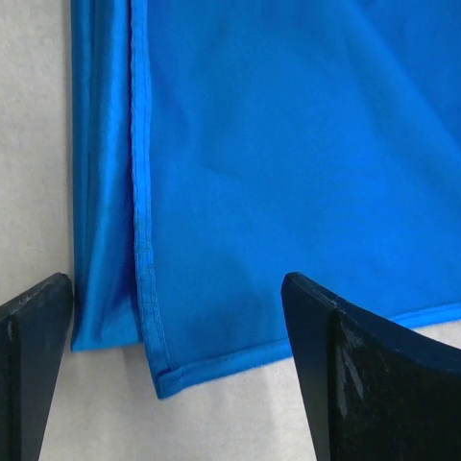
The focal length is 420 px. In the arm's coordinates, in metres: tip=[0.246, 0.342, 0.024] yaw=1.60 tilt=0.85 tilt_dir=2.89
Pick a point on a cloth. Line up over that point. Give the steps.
Cloth: at (315, 138)
Spot straight below the gripper: (170, 276)
Error right in the picture ~ 0.065 m
Error up in the picture ~ 0.054 m
Picture right, in the arm's axes = (cos(yaw), sin(yaw)) = (cos(1.60), sin(1.60)) = (-0.029, 1.000)
Picture up, in the arm's axes = (-sin(yaw), cos(yaw)) = (-1.000, -0.029)
Move = error right * picture right + error up * picture up = 0.065 * (-0.029, 1.000) + 0.054 * (-1.000, -0.029) = (-0.056, 0.063) m
Goal = tip + move = (0.246, 0.342) + (-0.056, 0.063) = (0.190, 0.405) m
Distance to move = sqrt((-0.056)**2 + 0.063**2) = 0.084 m
Lined up to begin with (within 0.02 m)? 0.084 >= 0.02, so no
